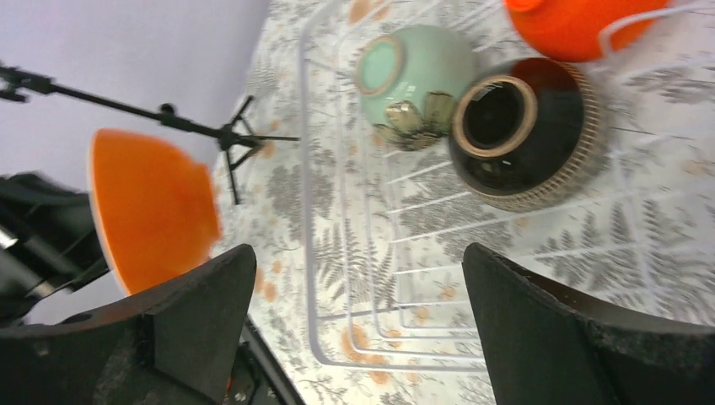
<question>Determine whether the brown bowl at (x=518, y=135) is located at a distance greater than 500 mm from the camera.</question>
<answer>No.</answer>
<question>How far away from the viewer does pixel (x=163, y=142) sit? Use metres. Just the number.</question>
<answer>0.241</answer>
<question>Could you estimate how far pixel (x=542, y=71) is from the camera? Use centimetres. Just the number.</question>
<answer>23.4</answer>
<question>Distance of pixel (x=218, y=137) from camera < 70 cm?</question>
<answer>Yes.</answer>
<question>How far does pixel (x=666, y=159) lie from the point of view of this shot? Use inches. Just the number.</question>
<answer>9.4</answer>
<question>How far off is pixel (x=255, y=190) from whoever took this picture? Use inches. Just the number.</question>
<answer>23.2</answer>
